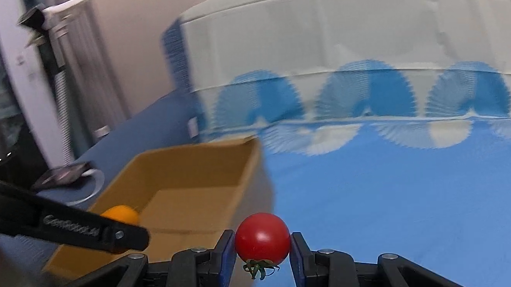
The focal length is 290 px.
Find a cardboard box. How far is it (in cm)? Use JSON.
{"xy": [190, 193], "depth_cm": 60.0}
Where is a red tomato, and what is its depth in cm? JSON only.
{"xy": [262, 236], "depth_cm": 13.0}
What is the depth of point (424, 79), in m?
0.63
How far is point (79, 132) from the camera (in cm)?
91.3
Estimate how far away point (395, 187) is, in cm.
50.1
